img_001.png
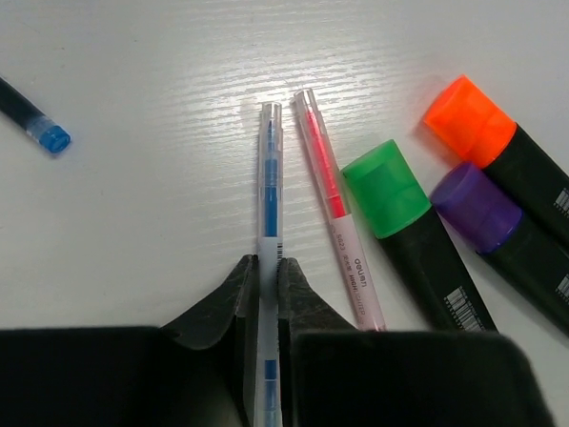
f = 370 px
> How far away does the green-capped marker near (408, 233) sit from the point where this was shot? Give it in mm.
The camera is separated from the green-capped marker near (408, 233) by 147mm.
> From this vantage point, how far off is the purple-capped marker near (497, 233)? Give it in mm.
In this image, the depth of the purple-capped marker near (497, 233) is roughly 153mm.
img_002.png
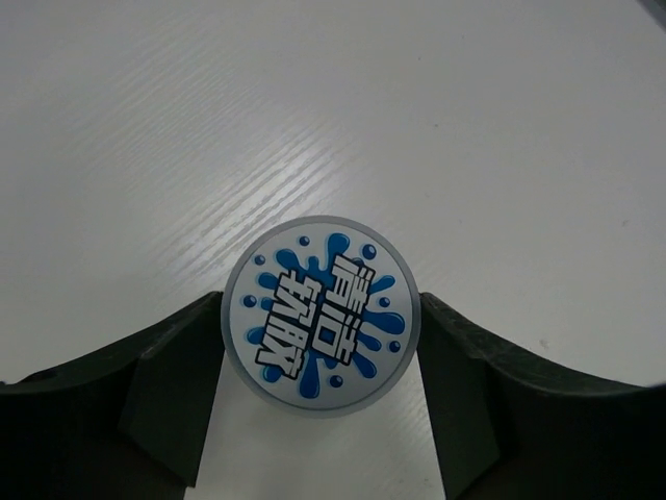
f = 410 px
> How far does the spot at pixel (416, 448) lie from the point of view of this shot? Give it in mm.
In camera coordinates, the spot at pixel (416, 448) has a depth of 187mm.
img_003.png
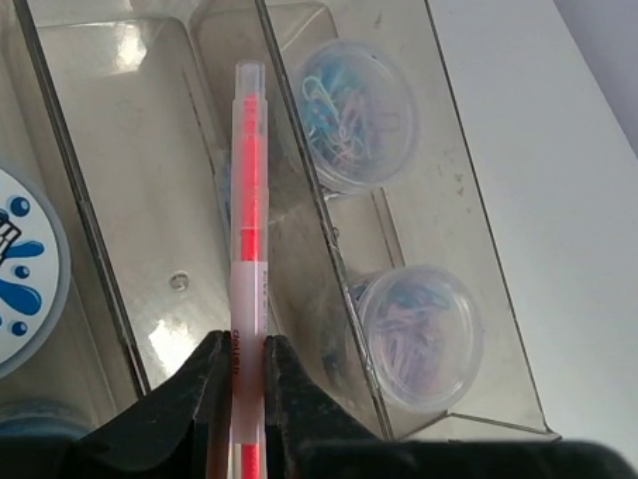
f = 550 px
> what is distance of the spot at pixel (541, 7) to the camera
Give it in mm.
In this image, the depth of the spot at pixel (541, 7) is roughly 382mm.
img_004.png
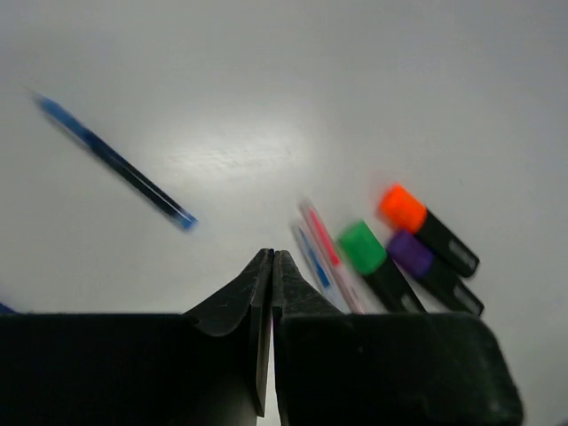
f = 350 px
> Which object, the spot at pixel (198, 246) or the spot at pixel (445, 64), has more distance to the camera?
In this photo, of the spot at pixel (198, 246) and the spot at pixel (445, 64), the more distant one is the spot at pixel (445, 64).
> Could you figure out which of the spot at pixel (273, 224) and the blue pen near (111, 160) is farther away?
When the spot at pixel (273, 224) and the blue pen near (111, 160) are compared by camera distance, the farther is the spot at pixel (273, 224).
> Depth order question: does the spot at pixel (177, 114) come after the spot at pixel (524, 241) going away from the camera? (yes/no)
No
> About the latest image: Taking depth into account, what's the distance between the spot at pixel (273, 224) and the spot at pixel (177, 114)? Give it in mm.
The straight-line distance between the spot at pixel (273, 224) and the spot at pixel (177, 114) is 100mm.
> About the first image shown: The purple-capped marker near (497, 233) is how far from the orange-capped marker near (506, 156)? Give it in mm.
The 3D distance between the orange-capped marker near (506, 156) and the purple-capped marker near (497, 233) comes to 32mm.
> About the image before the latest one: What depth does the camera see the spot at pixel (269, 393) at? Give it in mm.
The spot at pixel (269, 393) has a depth from the camera of 104mm.
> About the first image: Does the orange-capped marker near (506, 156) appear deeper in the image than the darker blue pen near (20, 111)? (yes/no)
Yes
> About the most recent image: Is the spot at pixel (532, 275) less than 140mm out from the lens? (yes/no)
No
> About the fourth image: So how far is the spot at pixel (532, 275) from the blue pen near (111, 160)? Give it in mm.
In the real scene, the spot at pixel (532, 275) and the blue pen near (111, 160) are separated by 375mm, point to point.
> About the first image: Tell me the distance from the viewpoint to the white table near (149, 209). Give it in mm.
The estimated depth of the white table near (149, 209) from the camera is 144mm.
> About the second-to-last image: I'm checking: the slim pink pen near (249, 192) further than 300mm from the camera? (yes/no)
No
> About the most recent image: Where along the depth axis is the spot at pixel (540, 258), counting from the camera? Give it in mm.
Relative to the camera, the spot at pixel (540, 258) sits at a depth of 338mm.
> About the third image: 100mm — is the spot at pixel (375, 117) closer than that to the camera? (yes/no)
No
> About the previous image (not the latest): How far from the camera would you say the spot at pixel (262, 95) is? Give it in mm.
The distance from the camera to the spot at pixel (262, 95) is 154mm.
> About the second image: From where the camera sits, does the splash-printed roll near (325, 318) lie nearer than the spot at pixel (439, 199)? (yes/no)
Yes
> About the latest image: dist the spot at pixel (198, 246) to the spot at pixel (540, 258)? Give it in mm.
Straight-line distance, the spot at pixel (198, 246) to the spot at pixel (540, 258): 328mm.
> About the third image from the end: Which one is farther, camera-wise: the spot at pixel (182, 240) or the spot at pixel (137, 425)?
Ranking the spot at pixel (182, 240) and the spot at pixel (137, 425) by depth, the farther comes out as the spot at pixel (182, 240).
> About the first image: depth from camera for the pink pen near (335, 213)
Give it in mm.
The z-distance from the camera to the pink pen near (335, 213) is 151mm.
